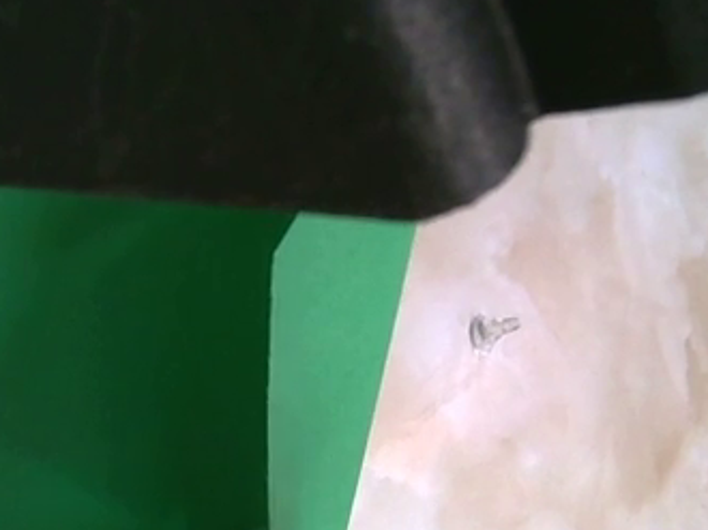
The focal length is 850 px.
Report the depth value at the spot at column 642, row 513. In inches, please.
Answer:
The spot at column 642, row 513 sits about 7.0 in away.
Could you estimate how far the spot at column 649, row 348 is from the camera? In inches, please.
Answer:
7.4 in or so.
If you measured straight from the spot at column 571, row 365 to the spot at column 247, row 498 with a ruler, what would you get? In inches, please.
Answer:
Estimated: 3.3 in.
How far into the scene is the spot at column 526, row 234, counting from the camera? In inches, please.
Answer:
The camera is 6.4 in from the spot at column 526, row 234.
